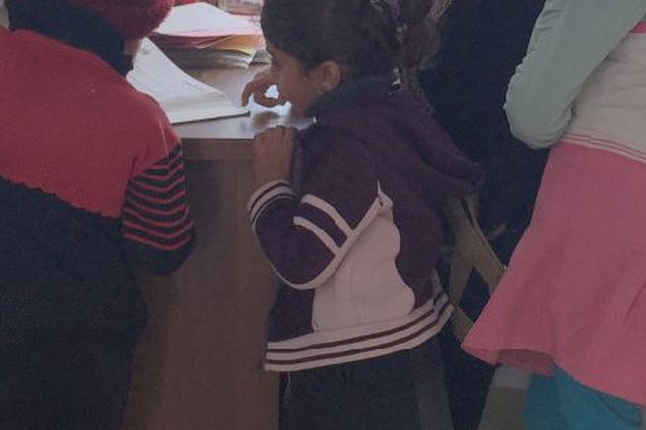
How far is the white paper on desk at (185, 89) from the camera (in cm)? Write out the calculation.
Endpoints: (141, 42), (243, 115)
Physical span ~ 15.9 cm
Span in pixels = sqrt((243 - 141)**2 + (115 - 42)**2) = 125 px
Focal length ~ 1520 px
Distance = focal length * physical span / span in pixels = 1520 * 15.9 / 125 = 193.3 cm
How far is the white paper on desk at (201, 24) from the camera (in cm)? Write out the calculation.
Endpoints: (155, 30), (260, 30)
Physical span ~ 16.2 cm
Span in pixels = 260 - 155 = 105 px
Distance = focal length * physical span / span in pixels = 1520 * 16.2 / 105 = 234.5 cm
